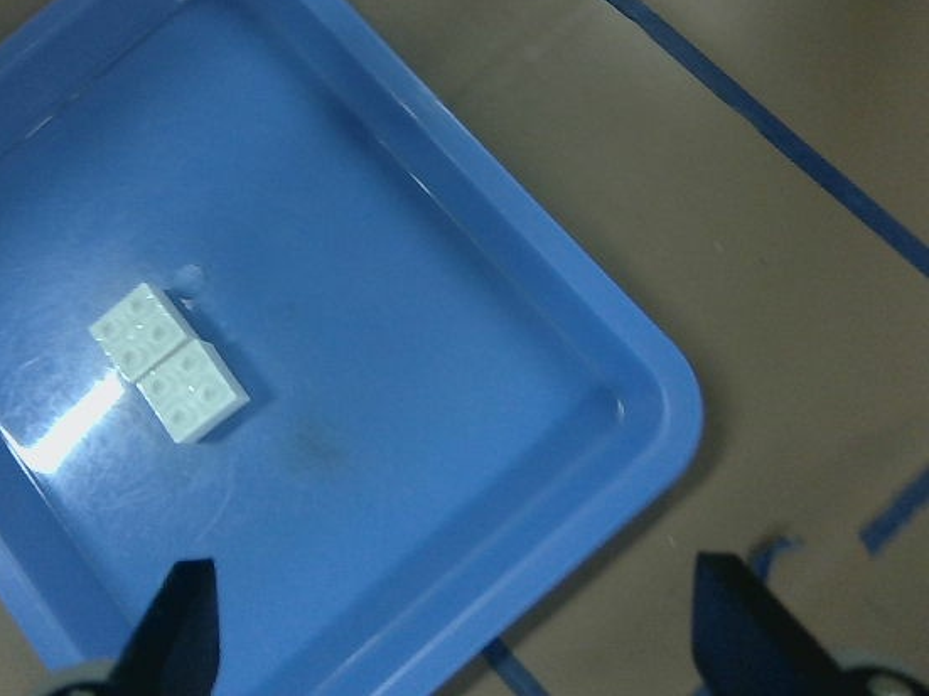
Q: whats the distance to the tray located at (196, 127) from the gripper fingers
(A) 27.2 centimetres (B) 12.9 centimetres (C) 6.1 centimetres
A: (A)
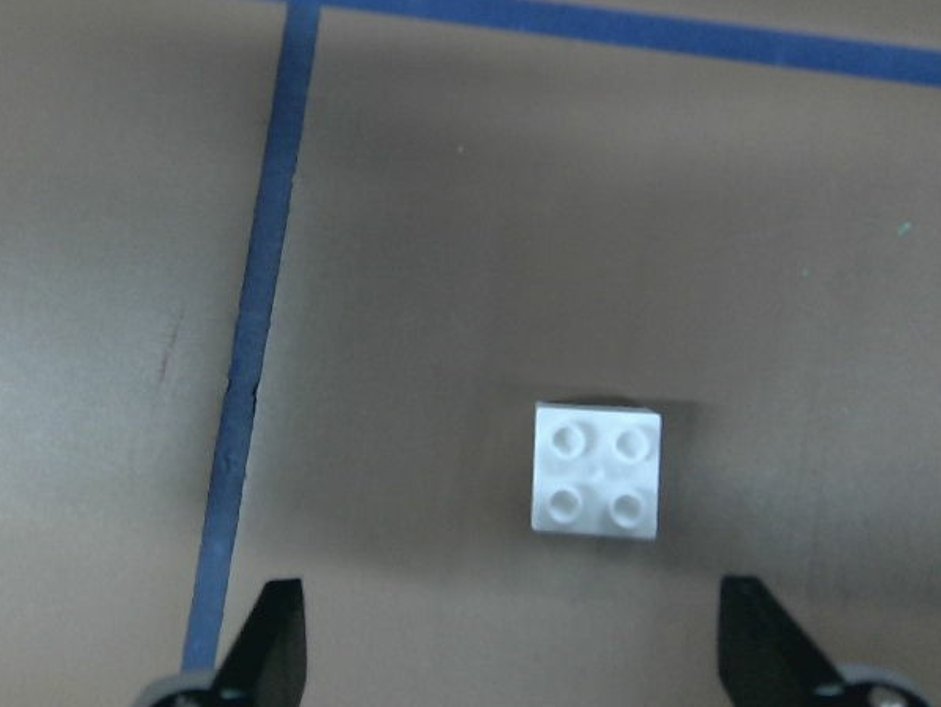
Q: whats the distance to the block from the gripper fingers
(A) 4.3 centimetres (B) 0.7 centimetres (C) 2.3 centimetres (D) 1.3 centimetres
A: (A)
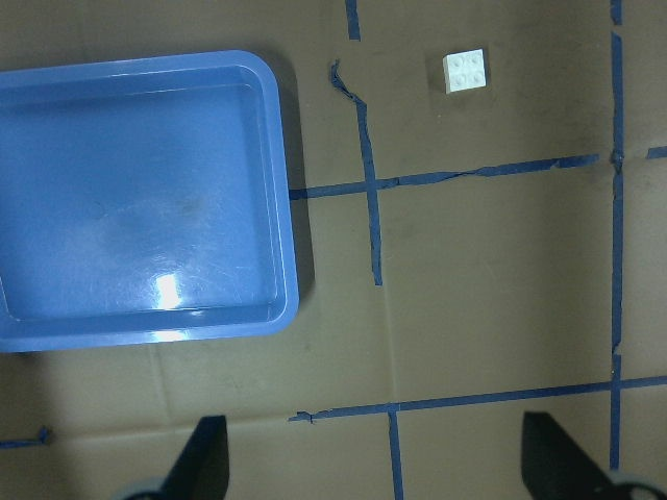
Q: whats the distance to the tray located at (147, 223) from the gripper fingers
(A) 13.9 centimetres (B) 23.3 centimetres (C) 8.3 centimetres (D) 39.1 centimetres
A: (D)
